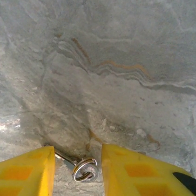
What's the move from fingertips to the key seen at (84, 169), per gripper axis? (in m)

Right by 0.003 m, down by 0.014 m and forward by 0.002 m

